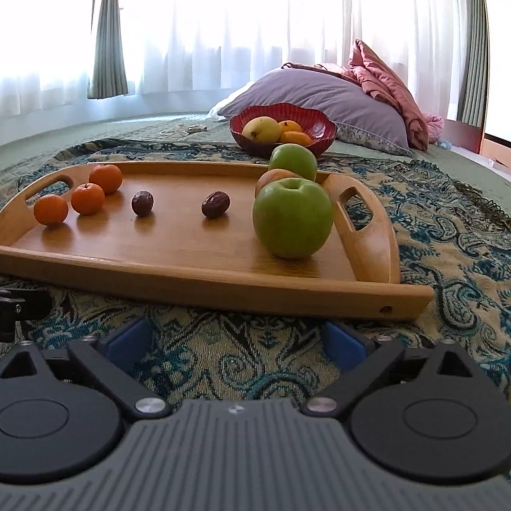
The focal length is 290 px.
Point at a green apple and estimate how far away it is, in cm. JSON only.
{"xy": [292, 213], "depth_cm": 18.1}
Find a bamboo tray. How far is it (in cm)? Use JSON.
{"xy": [176, 256], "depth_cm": 21.0}
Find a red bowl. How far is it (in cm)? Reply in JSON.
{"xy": [316, 125], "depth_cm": 56.7}
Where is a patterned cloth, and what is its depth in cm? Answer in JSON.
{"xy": [445, 220], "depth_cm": 28.3}
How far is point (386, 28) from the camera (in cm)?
110.7
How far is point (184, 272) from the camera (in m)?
0.160
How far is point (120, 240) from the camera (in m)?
0.227
